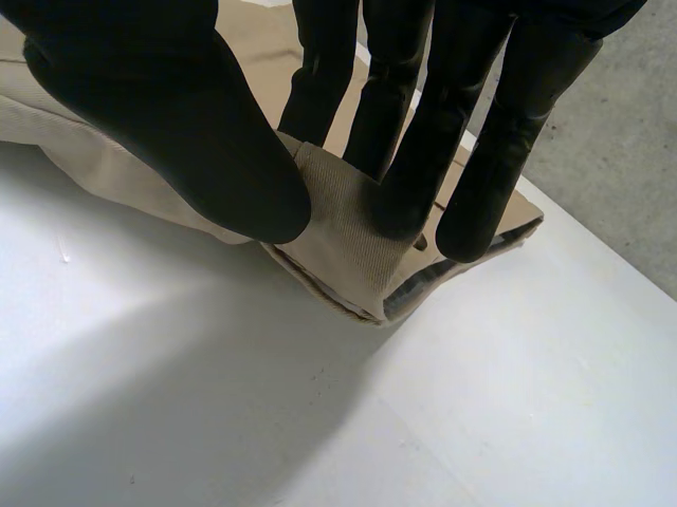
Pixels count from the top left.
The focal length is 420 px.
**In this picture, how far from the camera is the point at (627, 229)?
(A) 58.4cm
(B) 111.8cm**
A

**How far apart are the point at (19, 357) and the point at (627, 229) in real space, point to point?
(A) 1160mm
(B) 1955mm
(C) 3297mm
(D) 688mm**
D

